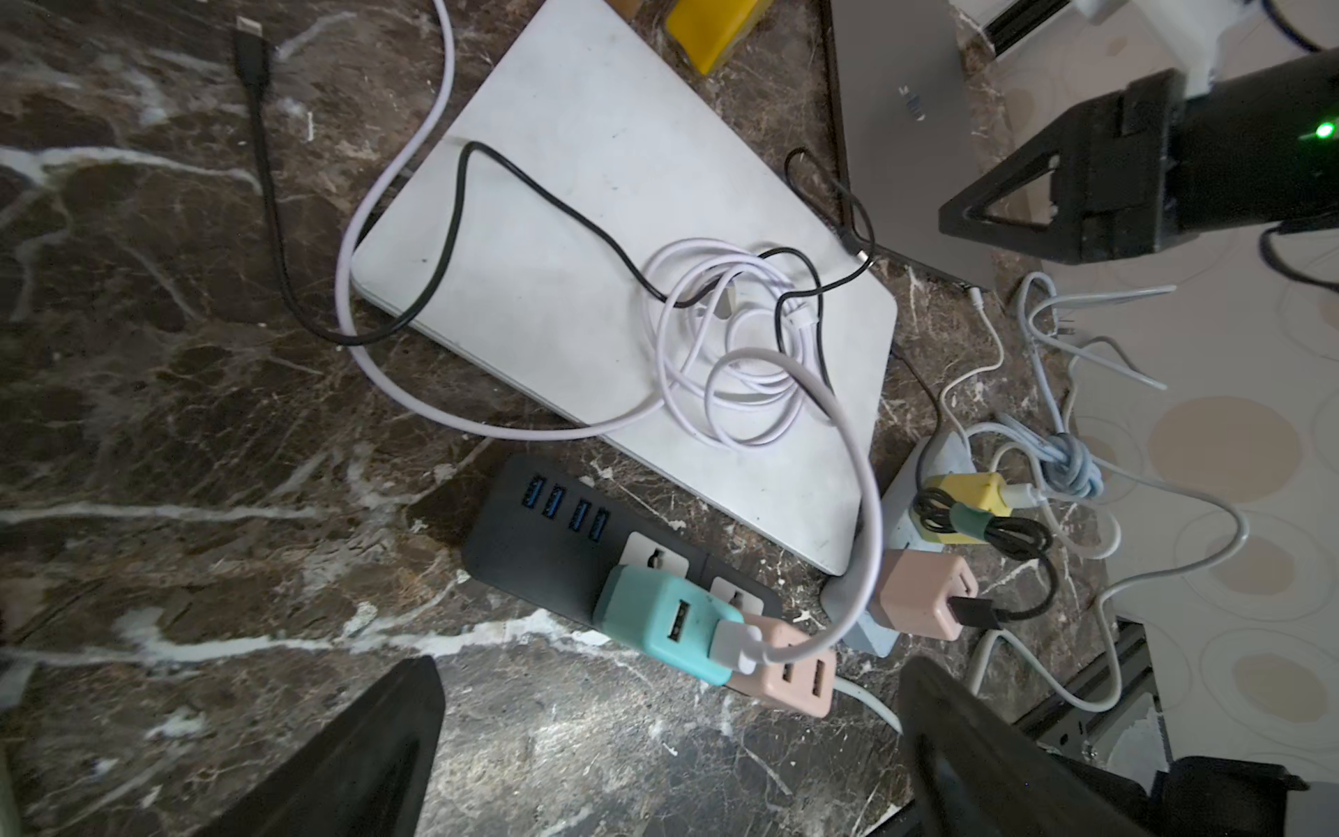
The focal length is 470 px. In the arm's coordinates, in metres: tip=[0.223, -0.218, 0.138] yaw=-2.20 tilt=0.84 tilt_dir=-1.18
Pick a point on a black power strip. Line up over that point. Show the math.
Black power strip: at (542, 537)
Where the gripper would land: (512, 601)
Gap right in the image ≈ 0.003 m
Gap up in the image ≈ 0.026 m
Image right, in the arm's axes = (cos(yaw), sin(yaw)) = (cos(-2.20), sin(-2.20)) = (-0.589, -0.808)
Image up, in the arm's axes = (-sin(yaw), cos(yaw)) = (0.808, -0.589)
Move = gap right × image right + gap up × image up = 0.003 × (-0.589, -0.808) + 0.026 × (0.808, -0.589) = (0.019, -0.018) m
Target = tip + move = (0.223, -0.218) + (0.019, -0.018) = (0.242, -0.236) m
Distance to move = √(0.019² + (-0.018)²) = 0.026 m
Lined up before moving (within 0.02 m)? 0.026 ≥ 0.02, so no
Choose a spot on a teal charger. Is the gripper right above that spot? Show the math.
Teal charger: at (664, 623)
Where the gripper would land: (512, 601)
Gap right in the image ≈ 0.033 m
Gap up in the image ≈ -0.001 m
Image right, in the arm's axes = (cos(yaw), sin(yaw)) = (cos(-2.20), sin(-2.20)) = (-0.589, -0.808)
Image up, in the arm's axes = (-sin(yaw), cos(yaw)) = (0.808, -0.589)
Move = gap right × image right + gap up × image up = 0.033 × (-0.589, -0.808) + (-0.001) × (0.808, -0.589) = (-0.020, -0.026) m
Target = tip + move = (0.223, -0.218) + (-0.020, -0.026) = (0.203, -0.244) m
Distance to move = √((-0.020)² + (-0.026)²) = 0.033 m
Lined up (within 0.02 m)? 0.033 ≥ 0.02, so no
